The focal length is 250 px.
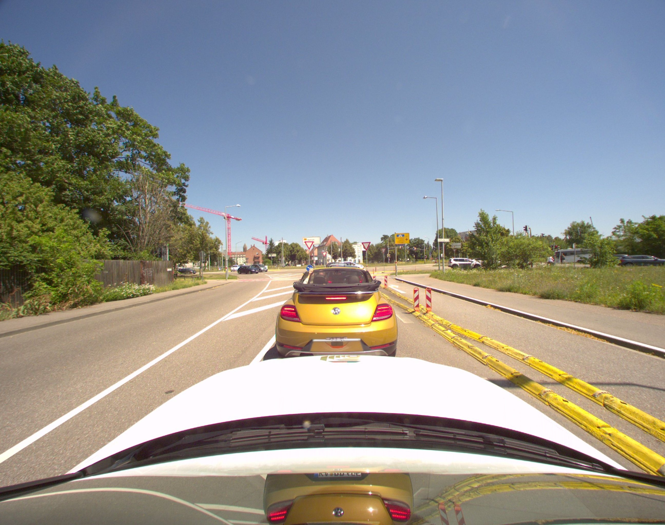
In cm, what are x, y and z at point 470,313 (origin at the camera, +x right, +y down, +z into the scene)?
(389, 150, 728)

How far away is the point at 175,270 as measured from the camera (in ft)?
60.9

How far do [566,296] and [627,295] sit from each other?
5.63ft

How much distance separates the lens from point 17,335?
6383 millimetres

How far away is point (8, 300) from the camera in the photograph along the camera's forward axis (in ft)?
28.1

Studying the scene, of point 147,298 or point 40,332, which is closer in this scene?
point 40,332

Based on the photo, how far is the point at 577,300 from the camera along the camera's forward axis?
301 inches

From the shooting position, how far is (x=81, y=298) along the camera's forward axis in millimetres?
9795

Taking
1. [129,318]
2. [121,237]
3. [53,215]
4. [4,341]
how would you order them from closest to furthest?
[4,341] < [129,318] < [53,215] < [121,237]

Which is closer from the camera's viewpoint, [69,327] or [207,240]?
[69,327]

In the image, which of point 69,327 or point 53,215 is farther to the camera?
point 53,215

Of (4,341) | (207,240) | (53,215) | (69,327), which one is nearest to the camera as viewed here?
(4,341)

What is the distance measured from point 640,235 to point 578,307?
197ft

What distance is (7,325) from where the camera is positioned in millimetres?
7083

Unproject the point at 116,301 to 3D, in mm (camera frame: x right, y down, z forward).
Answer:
(-10594, 1921, 11924)

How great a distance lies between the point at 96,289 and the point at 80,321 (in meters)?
3.65

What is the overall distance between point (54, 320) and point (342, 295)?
9.94 m

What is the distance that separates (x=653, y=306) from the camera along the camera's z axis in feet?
19.6

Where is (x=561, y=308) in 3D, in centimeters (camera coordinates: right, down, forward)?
(630, 131, 699)

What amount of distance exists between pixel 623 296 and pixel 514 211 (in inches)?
1823

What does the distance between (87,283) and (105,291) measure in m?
1.70

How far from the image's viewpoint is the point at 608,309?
642 centimetres

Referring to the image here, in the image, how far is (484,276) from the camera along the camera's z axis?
15.5m
